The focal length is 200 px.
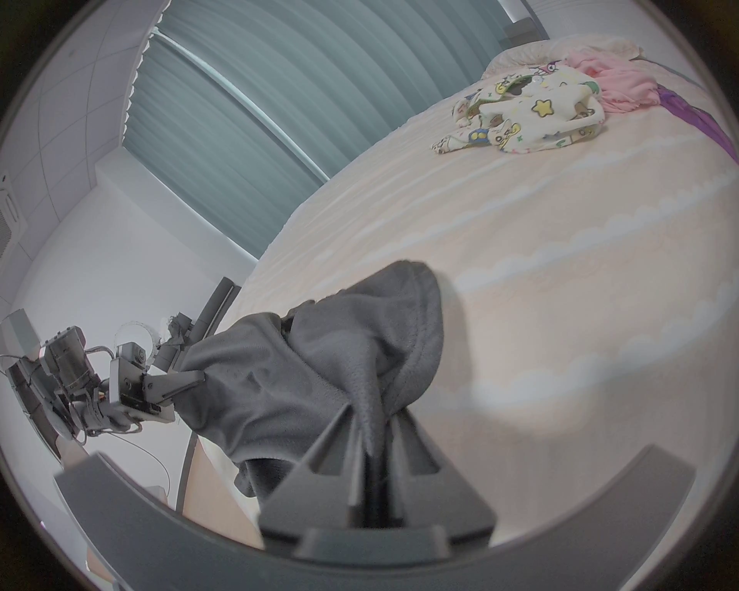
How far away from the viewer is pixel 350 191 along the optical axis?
1.776 ft

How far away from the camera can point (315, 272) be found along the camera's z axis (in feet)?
1.112

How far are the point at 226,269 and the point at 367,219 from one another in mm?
2572

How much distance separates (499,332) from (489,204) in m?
0.125

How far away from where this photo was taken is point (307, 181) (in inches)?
61.78

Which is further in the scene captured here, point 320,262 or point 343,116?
point 343,116

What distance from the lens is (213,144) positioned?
4.042 feet

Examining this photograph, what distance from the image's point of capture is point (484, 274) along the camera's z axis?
0.129 metres

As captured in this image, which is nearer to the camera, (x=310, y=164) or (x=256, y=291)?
(x=256, y=291)

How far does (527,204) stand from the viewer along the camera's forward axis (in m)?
0.130

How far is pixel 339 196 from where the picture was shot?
602 mm

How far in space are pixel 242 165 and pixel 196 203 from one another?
0.952 m

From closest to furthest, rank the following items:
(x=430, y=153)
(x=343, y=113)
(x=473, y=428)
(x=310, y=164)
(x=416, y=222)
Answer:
(x=473, y=428) < (x=416, y=222) < (x=430, y=153) < (x=343, y=113) < (x=310, y=164)

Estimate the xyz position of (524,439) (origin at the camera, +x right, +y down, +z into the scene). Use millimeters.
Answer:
(72, 67, 65)

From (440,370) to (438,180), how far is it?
24.9 centimetres

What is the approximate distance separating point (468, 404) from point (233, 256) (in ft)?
9.366

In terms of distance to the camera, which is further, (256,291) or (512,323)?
(256,291)

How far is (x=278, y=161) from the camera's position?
1.421 m

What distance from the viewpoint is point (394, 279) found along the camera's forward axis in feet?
0.490

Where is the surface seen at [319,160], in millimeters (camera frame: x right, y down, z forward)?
(-404, -1099, 1402)

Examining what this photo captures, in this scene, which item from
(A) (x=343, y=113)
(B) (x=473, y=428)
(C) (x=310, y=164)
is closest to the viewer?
(B) (x=473, y=428)

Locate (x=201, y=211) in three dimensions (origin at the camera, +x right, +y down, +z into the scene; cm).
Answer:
(-202.7, -102.4, 184.7)

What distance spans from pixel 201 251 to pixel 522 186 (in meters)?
2.852
